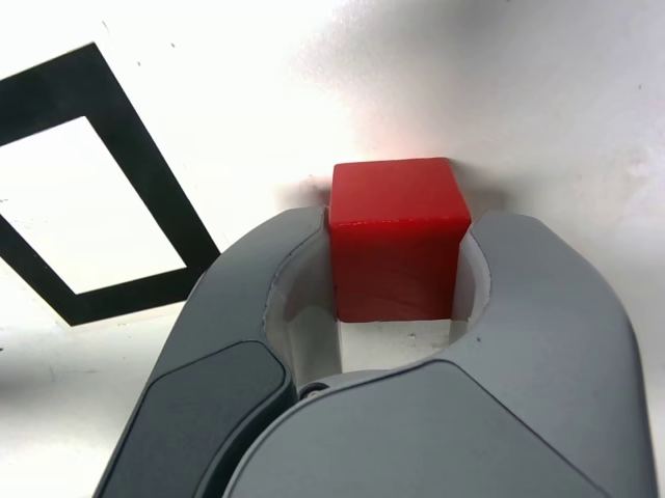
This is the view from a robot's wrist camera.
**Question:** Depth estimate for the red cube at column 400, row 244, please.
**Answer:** 11.2 centimeters

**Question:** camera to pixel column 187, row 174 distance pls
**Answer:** 15.0 centimeters

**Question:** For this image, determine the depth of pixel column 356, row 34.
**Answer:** 12.0 centimeters

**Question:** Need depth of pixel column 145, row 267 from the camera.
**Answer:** 17.9 centimeters

